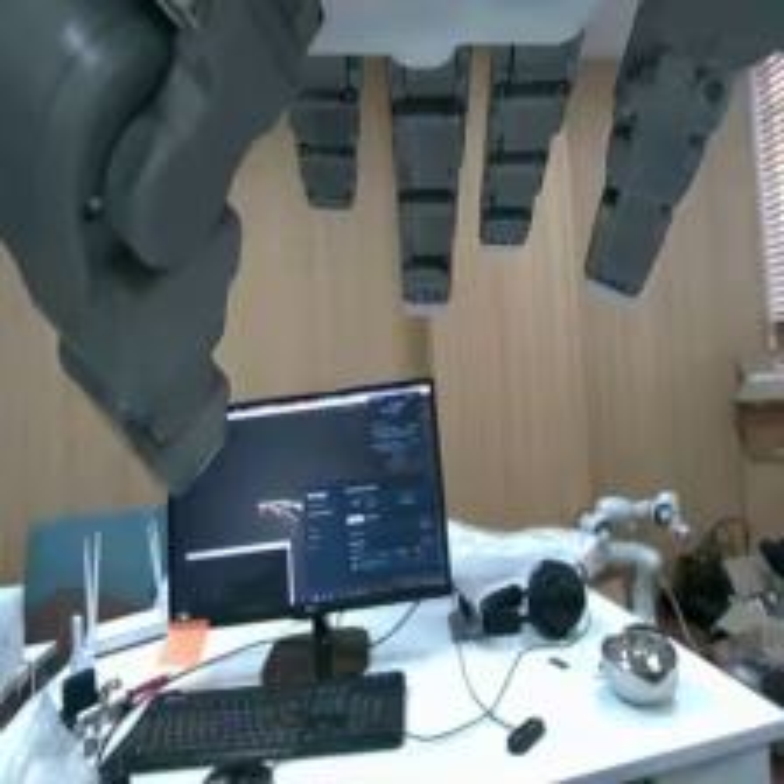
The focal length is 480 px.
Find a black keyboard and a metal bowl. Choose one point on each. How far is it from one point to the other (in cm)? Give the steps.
Black keyboard: at (176, 729), depth: about 76.3 cm
Metal bowl: at (642, 666), depth: about 73.1 cm
Gap in the image plane: about 73.5 cm
Depth gap = 76.3 - 73.1 = 3.2 cm
Distance = sqrt(gap in the image plane^2 + depth gap^2) = sqrt(73.5^2 + 3.2^2) = 73.6 cm
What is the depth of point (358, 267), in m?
2.856
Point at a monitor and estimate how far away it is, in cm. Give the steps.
Pixel: (313, 505)
Edges: (171, 519), (443, 495)
Size in pixels = sqrt((443 - 171)^2 + (519 - 495)^2) = 273 px
Actual size: about 54.5 cm
Distance = focal length * actual size / size in pixels = 480 * 54.5 / 273 = 95.8 cm
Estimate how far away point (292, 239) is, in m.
2.824
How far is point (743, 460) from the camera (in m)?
3.092
